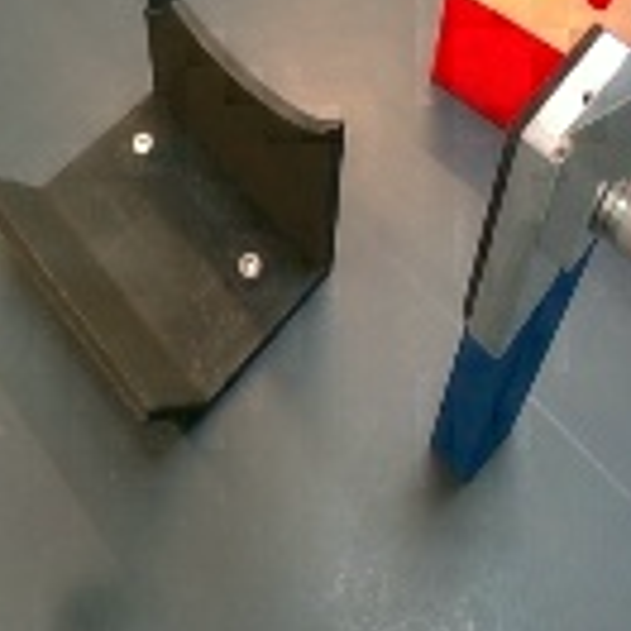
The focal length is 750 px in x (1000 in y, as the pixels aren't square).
Input: i need the depth for the surface at column 466, row 494
In cm, please.
Output: 30.4 cm
Input: Which is closer to where the photo was taken from, the surface at column 461, row 74 or the surface at column 160, row 370?
Output: the surface at column 160, row 370
Input: What's the z-distance of the surface at column 11, row 179 from the camera? In cm, please.
Output: 35.6 cm
Input: Which of the surface at column 332, row 35 and the surface at column 250, row 274 is at the greater distance from the camera?
Output: the surface at column 332, row 35
Input: Give the depth of the surface at column 260, row 102 relative to the camera. In cm, please.
Output: 30.4 cm
Input: Estimate the real-world distance between the surface at column 260, row 102 and the surface at column 250, row 274. In cm, please.
Output: 5.8 cm
